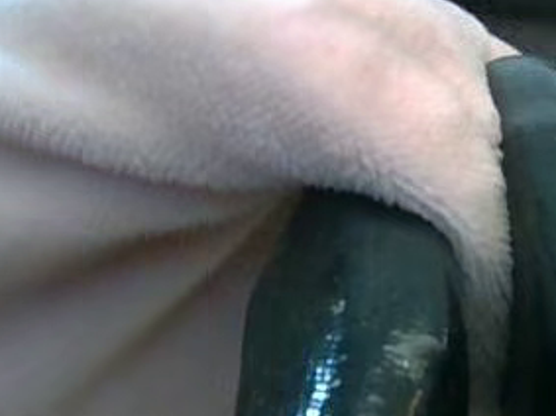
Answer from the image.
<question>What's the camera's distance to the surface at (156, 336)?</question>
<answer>85 mm</answer>
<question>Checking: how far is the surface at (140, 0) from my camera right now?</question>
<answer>73 mm</answer>
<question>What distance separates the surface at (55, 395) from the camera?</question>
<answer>91 mm</answer>
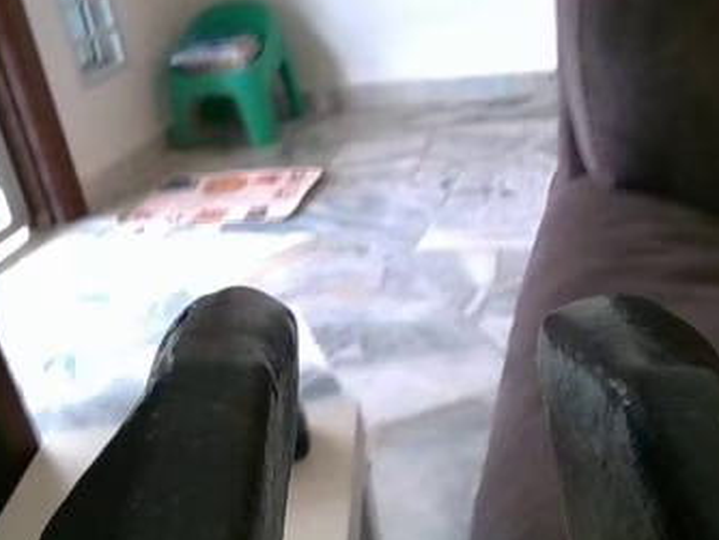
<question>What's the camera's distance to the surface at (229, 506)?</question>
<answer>62 mm</answer>
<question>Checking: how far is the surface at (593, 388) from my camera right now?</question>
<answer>81 mm</answer>
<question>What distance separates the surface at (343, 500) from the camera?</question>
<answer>740 mm</answer>
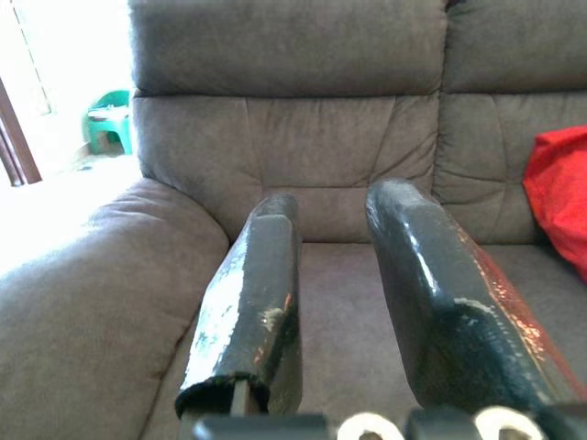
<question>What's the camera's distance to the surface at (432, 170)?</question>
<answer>779 mm</answer>
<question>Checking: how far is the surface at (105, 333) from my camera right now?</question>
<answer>445 mm</answer>
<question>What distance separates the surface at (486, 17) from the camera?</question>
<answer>703 mm</answer>
